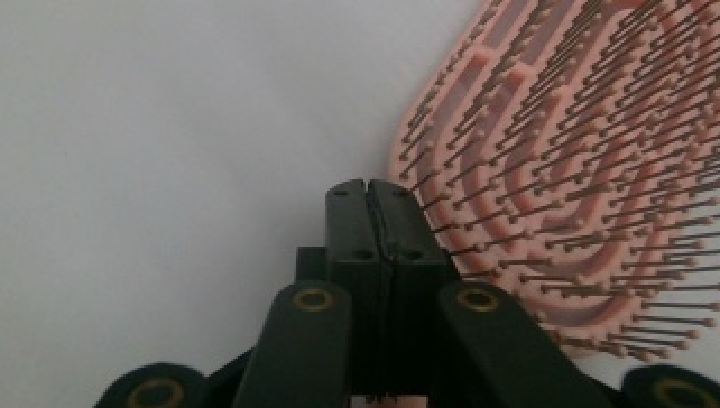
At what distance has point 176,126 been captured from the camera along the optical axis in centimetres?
13.3

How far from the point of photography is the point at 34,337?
11.9 centimetres

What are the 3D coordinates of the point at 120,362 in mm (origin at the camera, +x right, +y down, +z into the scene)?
(-62, 41, 123)

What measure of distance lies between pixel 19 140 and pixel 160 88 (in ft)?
0.129

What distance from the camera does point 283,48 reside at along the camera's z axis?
143 millimetres

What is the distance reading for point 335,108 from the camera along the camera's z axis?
0.471ft

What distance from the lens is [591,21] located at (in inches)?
6.44

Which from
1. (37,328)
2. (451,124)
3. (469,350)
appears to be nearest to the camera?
(469,350)

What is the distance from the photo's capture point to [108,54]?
0.431 ft

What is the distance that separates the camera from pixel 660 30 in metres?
0.168

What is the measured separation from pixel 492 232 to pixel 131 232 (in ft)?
0.333

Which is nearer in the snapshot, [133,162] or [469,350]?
[469,350]

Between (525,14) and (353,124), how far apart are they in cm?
7.0

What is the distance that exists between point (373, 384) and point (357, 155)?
0.258ft

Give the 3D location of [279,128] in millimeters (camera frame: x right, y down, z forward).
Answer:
(-23, -22, 139)

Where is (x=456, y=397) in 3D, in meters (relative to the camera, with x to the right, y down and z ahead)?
(0.013, 0.026, 0.067)

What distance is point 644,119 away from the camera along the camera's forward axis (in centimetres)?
16.3

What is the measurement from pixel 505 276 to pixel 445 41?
7.5 centimetres

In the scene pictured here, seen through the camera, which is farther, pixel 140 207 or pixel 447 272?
pixel 140 207

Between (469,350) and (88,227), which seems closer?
(469,350)

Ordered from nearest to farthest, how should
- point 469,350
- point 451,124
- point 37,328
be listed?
point 469,350, point 37,328, point 451,124

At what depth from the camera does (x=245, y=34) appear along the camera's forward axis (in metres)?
0.141

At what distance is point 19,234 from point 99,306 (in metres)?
0.028
